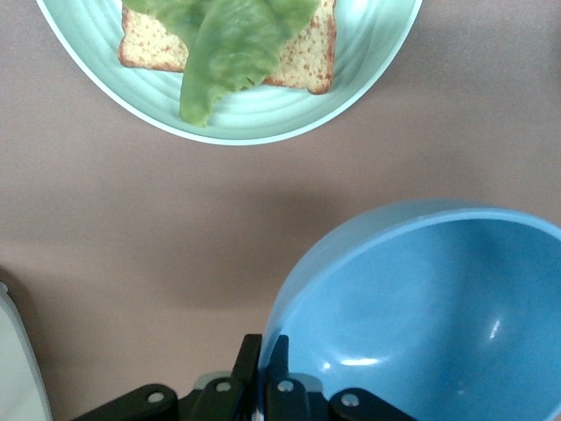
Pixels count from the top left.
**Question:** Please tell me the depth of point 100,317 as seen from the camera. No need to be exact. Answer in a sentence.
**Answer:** It's 31 centimetres away.

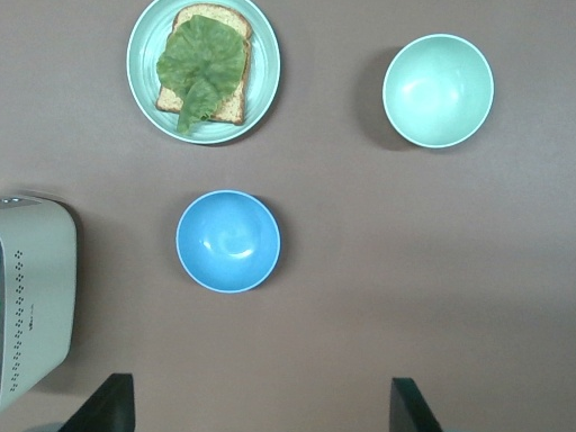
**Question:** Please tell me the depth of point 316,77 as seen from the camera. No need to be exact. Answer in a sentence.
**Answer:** It's 59 centimetres away.

